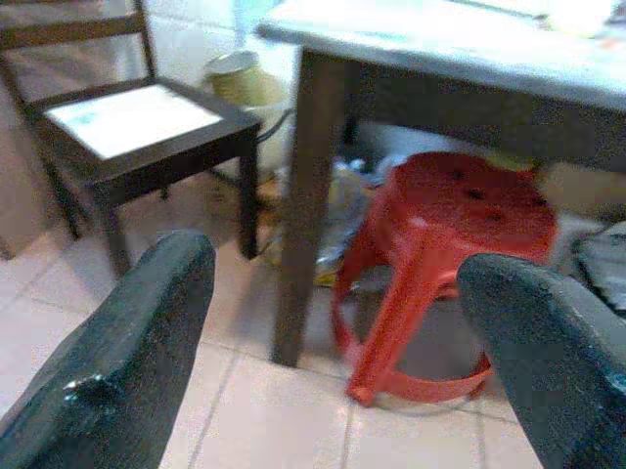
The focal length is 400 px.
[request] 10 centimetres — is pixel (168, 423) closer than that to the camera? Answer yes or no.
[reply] yes
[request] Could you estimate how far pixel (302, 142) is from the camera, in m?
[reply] 0.504 metres
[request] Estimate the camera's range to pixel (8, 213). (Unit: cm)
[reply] 94.1 centimetres
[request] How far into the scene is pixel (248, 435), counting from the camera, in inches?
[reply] 30.6 inches
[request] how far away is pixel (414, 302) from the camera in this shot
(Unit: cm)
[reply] 62.6 centimetres
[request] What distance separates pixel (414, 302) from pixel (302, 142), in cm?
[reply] 30.8 centimetres
